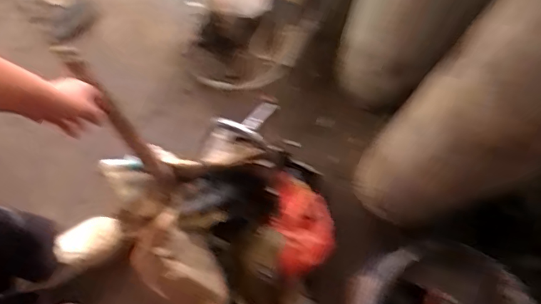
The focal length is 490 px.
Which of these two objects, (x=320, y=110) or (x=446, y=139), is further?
(x=320, y=110)

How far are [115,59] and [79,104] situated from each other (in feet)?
2.44

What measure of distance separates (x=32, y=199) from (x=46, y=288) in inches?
9.02

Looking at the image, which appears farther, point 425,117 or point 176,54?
point 176,54

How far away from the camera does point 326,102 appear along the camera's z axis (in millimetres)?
1318

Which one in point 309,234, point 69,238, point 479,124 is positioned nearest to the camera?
point 479,124

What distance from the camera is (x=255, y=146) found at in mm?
1133

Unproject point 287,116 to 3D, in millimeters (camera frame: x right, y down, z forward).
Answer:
(47, -102, 1388)

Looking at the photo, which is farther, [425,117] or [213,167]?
[213,167]

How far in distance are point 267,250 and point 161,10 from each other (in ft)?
2.50

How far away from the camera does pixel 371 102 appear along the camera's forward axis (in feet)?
4.04

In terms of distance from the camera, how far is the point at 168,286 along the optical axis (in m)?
0.98

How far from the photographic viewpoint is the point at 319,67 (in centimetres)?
129.0

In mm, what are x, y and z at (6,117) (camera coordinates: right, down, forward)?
(-682, -88, 1222)

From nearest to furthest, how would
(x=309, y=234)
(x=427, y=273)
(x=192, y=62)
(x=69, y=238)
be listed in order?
1. (x=427, y=273)
2. (x=309, y=234)
3. (x=69, y=238)
4. (x=192, y=62)

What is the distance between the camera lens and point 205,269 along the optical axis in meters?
1.06

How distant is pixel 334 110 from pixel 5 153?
860 millimetres

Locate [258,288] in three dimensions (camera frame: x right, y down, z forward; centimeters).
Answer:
(-2.7, 30.9, 110.8)

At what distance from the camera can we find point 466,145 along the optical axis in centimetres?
70.0

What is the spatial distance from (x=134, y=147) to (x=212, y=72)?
1.423 feet

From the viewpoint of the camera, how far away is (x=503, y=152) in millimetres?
649

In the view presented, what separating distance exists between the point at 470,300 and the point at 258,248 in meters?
0.42

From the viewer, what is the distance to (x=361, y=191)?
1.15 meters
